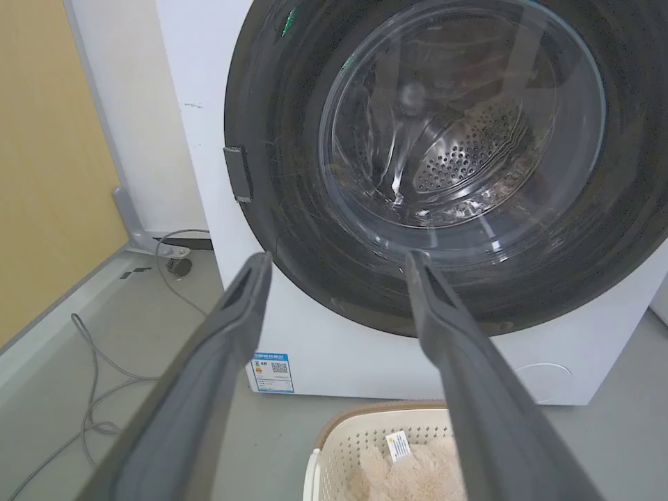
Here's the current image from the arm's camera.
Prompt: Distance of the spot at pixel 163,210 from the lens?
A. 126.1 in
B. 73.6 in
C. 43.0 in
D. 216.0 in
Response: C

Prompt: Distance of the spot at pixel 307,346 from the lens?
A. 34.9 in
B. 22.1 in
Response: B

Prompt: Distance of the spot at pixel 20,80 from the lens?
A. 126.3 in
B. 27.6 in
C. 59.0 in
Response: B

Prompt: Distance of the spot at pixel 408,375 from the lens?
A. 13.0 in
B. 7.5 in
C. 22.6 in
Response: C

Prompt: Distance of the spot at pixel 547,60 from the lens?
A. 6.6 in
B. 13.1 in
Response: B

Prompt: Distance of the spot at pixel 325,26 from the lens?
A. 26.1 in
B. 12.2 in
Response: B

